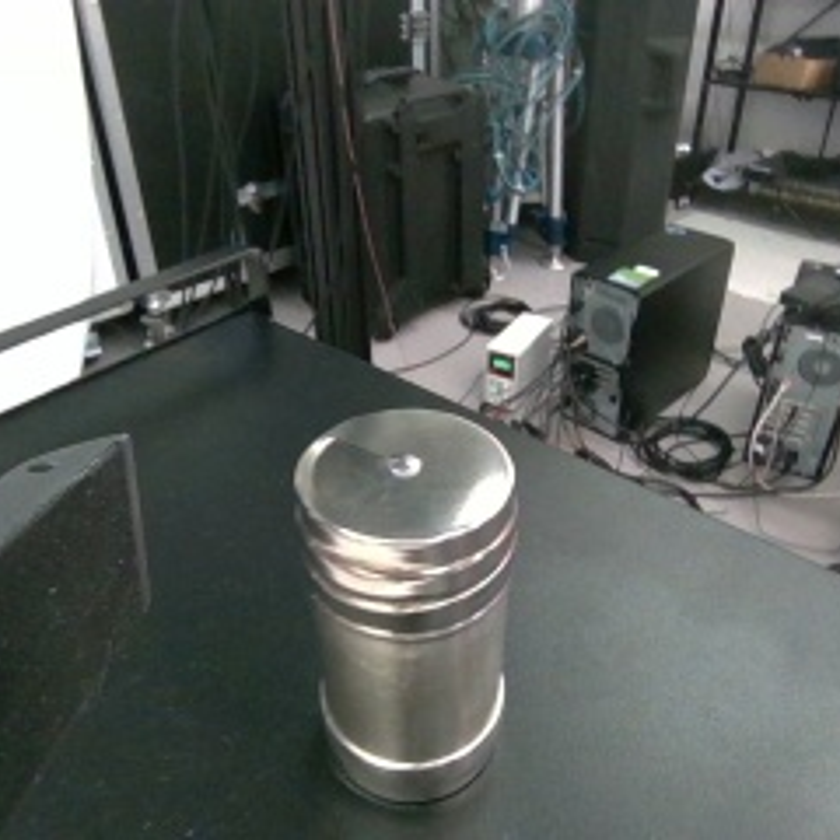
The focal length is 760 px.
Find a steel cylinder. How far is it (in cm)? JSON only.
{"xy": [400, 593], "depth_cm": 12.9}
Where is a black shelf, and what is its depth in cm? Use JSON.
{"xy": [670, 614], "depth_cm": 21.2}
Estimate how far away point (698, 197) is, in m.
2.848
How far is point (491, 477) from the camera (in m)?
0.138
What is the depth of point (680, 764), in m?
0.175
